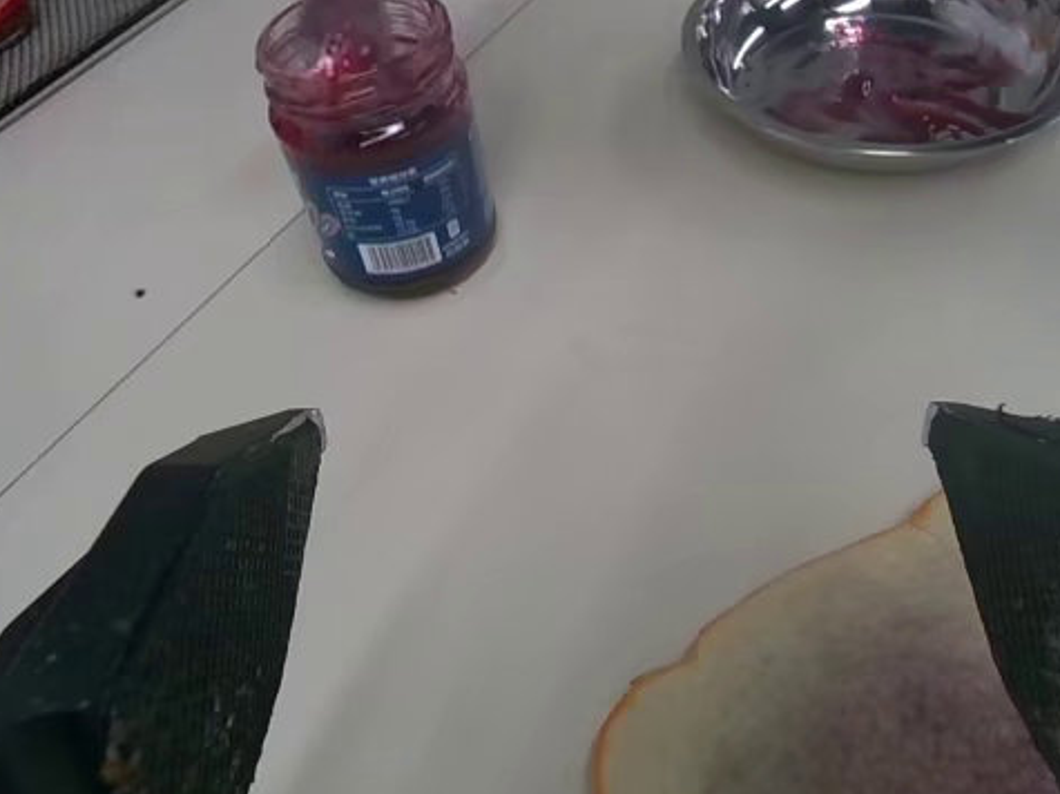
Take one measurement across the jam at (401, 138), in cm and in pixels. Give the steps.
Physical size ≈ 5.3 cm
Edge pixels: (290, 166), (475, 121)
Size in the image = √((475 − 290)² + (166 − 121)²) = 190 px
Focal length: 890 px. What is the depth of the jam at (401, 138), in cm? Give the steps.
Distance = focal length × physical size ÷ size in the image = 890 × 5.3 ÷ 190 = 24.8 cm
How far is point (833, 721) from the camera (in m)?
0.174
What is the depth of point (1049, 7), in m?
0.303
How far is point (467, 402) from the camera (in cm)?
25.0
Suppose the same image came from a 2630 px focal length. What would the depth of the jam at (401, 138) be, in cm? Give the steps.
Distance = focal length × physical size ÷ size in the image = 2630 × 5.3 ÷ 190 = 73.4 cm
